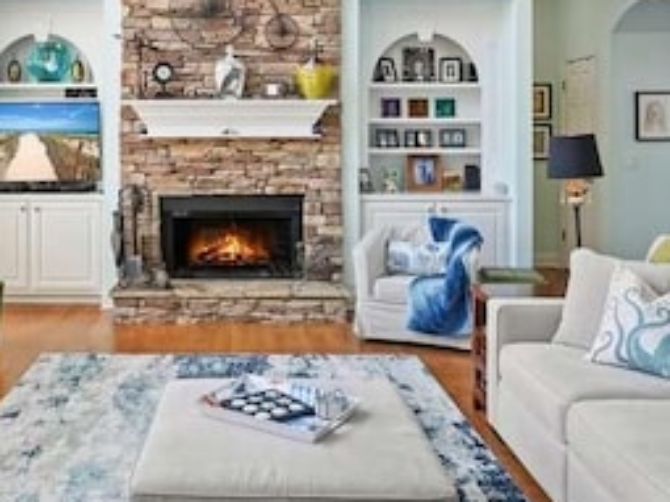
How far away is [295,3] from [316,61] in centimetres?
49

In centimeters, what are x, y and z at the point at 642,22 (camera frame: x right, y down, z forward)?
(264, -202, 703)

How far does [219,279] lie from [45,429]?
2.76m

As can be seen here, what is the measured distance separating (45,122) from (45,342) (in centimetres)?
199

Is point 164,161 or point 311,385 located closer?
point 311,385

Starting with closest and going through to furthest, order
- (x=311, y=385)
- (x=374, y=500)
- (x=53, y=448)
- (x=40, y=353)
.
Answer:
(x=374, y=500) < (x=311, y=385) < (x=53, y=448) < (x=40, y=353)

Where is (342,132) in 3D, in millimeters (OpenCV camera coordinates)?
(42, -960, 6238)

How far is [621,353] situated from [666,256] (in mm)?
837

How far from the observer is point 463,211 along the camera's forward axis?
254 inches

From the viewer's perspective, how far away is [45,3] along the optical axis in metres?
6.09

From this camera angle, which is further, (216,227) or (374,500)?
(216,227)

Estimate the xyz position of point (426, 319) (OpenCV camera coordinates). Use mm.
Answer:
(547, 405, 5120)

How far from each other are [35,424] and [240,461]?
1.76m

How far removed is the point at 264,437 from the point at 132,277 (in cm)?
382

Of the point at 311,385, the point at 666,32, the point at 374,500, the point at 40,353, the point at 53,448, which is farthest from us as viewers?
the point at 666,32

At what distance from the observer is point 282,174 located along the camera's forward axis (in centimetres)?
619

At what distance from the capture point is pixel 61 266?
20.1 feet

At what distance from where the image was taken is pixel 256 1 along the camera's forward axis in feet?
19.6

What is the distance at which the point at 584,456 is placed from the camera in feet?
8.82

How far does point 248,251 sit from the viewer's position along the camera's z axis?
6.39 m

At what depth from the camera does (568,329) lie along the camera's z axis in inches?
140

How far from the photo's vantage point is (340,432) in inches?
98.2

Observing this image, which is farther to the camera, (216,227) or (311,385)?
(216,227)
